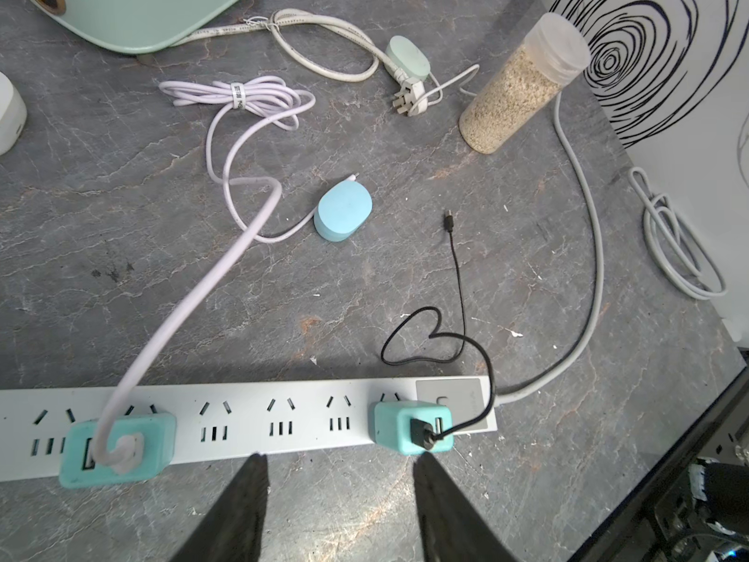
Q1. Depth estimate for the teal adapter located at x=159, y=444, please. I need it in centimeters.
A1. 15.7 centimeters.

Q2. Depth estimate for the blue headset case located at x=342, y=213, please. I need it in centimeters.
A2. 28.5 centimeters.

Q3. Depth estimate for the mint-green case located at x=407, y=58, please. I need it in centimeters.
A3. 37.6 centimeters.

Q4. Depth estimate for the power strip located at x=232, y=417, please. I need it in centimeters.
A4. 20.5 centimeters.

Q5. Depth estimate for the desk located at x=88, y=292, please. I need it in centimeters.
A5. 22.4 centimeters.

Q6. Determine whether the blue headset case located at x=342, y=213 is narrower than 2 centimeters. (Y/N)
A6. N.

